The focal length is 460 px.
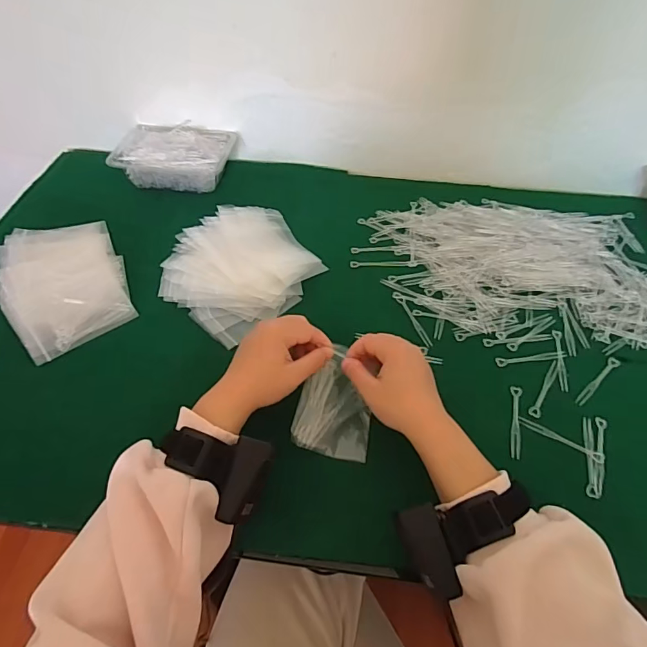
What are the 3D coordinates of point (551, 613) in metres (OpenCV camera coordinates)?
(0.161, 0.204, 0.322)

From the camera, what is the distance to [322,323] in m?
0.57

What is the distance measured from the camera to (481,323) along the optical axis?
1.850 ft

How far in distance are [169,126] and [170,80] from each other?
69 mm

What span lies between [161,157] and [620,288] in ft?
2.22

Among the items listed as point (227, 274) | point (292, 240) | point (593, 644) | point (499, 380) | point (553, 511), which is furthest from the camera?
point (292, 240)

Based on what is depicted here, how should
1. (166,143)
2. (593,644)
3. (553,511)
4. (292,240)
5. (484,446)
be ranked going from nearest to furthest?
(593,644) < (553,511) < (484,446) < (292,240) < (166,143)

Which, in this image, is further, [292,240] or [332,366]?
[292,240]

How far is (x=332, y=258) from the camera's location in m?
0.64

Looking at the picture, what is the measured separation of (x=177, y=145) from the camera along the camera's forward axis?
2.352 feet

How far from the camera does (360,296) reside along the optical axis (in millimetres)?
597

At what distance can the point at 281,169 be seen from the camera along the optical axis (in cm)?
77.6

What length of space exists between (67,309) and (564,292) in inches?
24.49

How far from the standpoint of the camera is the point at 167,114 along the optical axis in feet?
2.47

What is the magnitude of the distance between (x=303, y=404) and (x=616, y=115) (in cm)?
66.0

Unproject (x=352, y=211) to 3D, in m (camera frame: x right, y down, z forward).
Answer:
(0.044, -0.173, 0.707)

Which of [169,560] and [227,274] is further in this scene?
[227,274]

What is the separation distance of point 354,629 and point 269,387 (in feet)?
1.07

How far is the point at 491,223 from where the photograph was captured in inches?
25.90

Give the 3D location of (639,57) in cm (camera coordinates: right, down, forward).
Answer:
(46.2, -38.9, 66.8)

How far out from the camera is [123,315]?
554 mm

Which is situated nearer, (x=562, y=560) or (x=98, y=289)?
(x=562, y=560)

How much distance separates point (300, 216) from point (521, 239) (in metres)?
0.32
